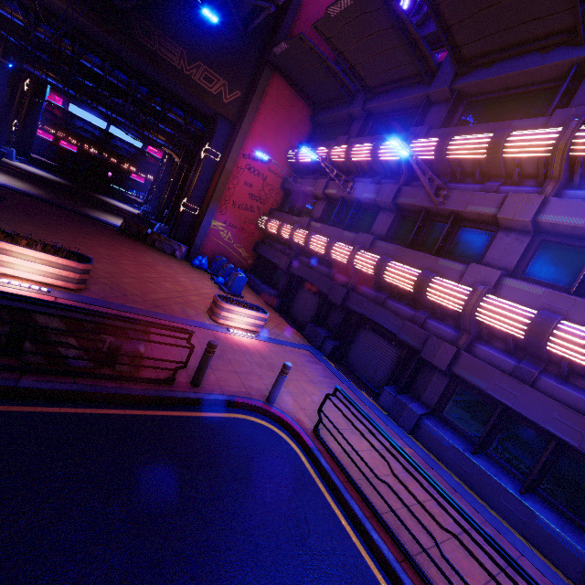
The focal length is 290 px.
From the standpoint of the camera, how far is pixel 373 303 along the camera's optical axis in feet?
37.2

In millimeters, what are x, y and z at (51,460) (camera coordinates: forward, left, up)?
(3811, 3138, -2185)

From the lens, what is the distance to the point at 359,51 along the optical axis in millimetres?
12969

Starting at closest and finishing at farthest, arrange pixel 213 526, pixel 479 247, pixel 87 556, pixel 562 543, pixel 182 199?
pixel 87 556 < pixel 213 526 < pixel 562 543 < pixel 479 247 < pixel 182 199

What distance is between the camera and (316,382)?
31.3ft

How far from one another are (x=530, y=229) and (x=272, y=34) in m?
19.1

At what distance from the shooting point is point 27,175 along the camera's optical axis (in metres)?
22.4

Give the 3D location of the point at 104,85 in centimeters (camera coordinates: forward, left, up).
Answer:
(1872, 1202, 1325)

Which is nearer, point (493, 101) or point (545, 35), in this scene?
point (545, 35)

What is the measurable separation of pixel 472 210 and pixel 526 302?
11.1ft

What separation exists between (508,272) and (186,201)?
19492mm

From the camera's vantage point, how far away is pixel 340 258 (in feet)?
42.2

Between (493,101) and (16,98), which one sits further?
(16,98)

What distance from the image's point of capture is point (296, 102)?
60.8 feet

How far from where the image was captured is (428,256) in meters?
10.1

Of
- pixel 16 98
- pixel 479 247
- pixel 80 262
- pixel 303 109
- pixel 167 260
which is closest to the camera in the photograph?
pixel 80 262

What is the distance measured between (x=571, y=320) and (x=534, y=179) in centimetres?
441

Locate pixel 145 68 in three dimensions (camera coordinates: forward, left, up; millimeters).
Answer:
(16781, 8417, 12874)

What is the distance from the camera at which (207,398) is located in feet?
20.2

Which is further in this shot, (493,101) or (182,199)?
(182,199)

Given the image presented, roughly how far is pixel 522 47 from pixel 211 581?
49.1ft

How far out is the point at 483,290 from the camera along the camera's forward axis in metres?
7.87

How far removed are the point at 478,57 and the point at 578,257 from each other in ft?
26.4
